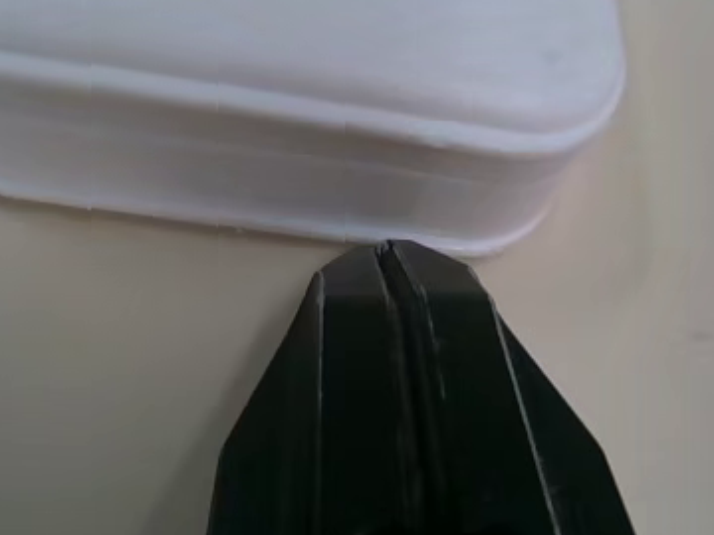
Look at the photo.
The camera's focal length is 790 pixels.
**Would the surface at <2, 248> be farther from the viewpoint than the surface at <437, 403>? Write 1 for yes and 0 for no.**
1

**How far do you reckon the surface at <548, 256> is from the surface at <419, 427> in centimetres?**
5.5 cm

**Work out how far the surface at <411, 300> is from the camera's viewpoint. Report lengths in centimetres.**
7.0 cm

**Say the depth of the surface at <570, 141>. Report lengths in centimetres.**
8.8 cm

**Does the camera see the surface at <548, 256> at a greater distance than the surface at <419, 427>? Write 1 for yes and 0 for no.**
1

**Find the depth of the surface at <48, 100>. Report lengths in centimetres.**
8.1 cm

